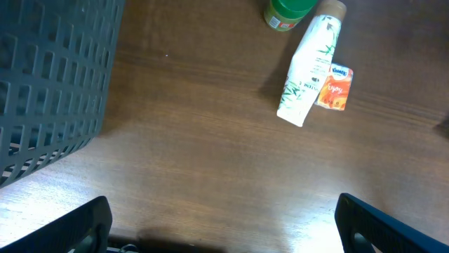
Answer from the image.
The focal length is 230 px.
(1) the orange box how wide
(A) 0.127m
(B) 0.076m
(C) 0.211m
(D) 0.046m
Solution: D
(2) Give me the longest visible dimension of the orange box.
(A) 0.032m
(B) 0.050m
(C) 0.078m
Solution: C
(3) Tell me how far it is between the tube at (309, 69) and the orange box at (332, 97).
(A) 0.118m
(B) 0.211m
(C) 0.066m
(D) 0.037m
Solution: C
